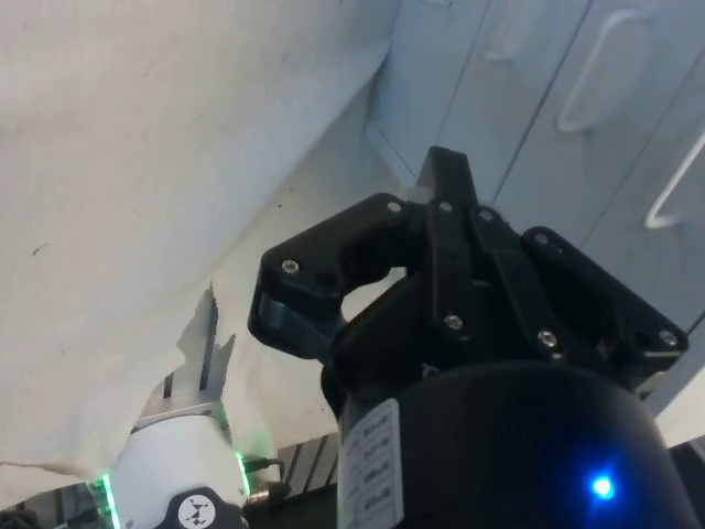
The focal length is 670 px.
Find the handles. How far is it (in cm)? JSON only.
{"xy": [595, 67], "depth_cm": 33.5}
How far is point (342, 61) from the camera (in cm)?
51.7
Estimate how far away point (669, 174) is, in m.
0.32
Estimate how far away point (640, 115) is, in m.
0.33
